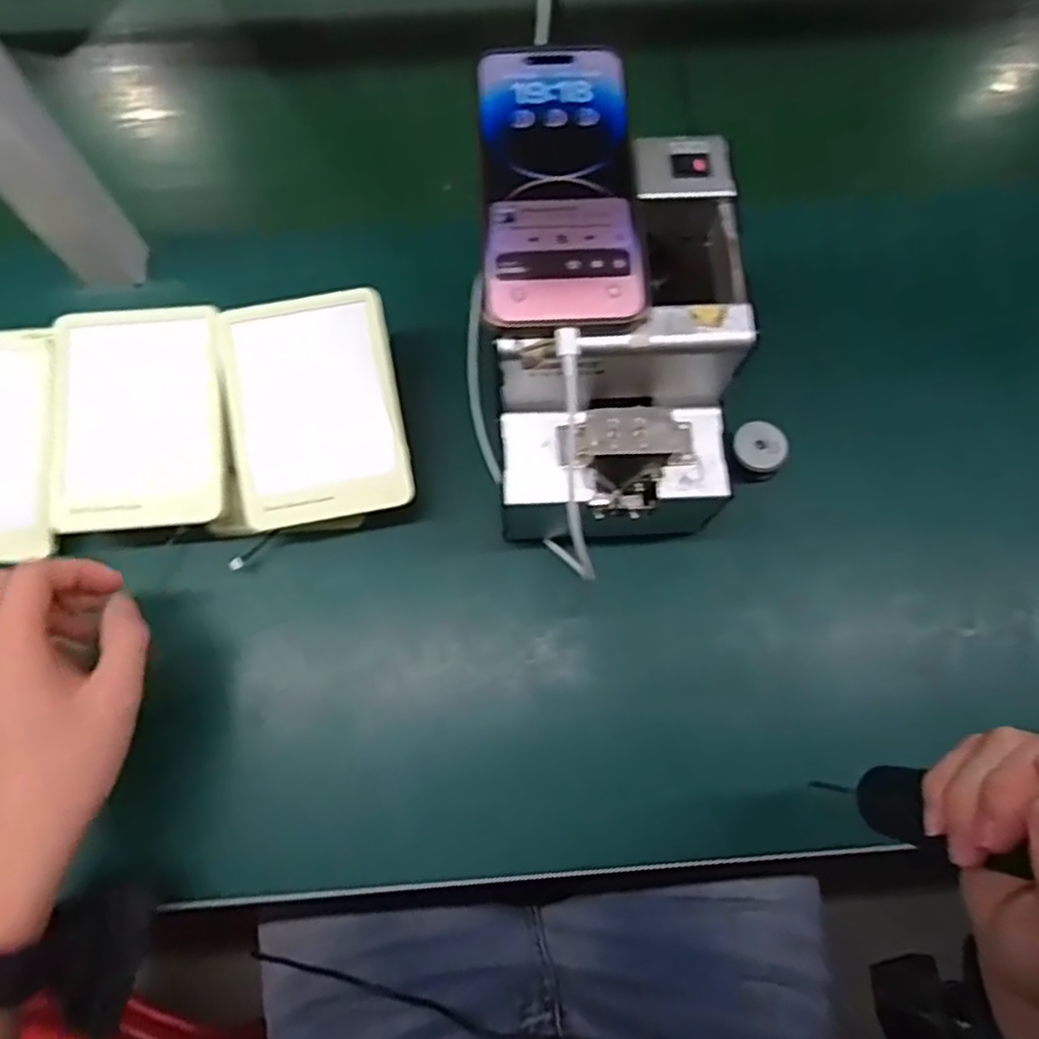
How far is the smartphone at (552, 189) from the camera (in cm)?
36.0
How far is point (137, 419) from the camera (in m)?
0.440
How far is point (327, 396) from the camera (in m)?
0.443
